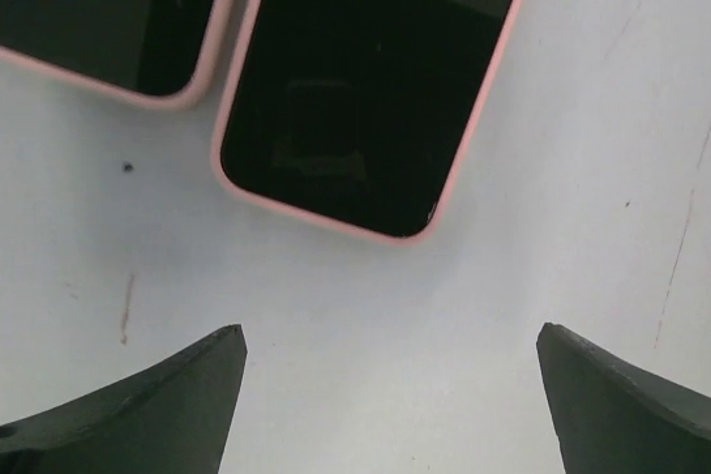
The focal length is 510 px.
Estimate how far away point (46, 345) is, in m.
0.167
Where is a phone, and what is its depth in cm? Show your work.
Position in the image: (367, 56)
Endpoints: (240, 37), (483, 102)
Apparent size = √((483 − 240)² + (102 − 37)²) = 252 px
Physical size ≈ 7.7 cm
Depth = focal length × physical size ÷ apparent size = 510 × 7.7 ÷ 252 = 15.6 cm
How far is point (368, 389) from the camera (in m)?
0.194
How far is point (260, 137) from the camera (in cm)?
15.6
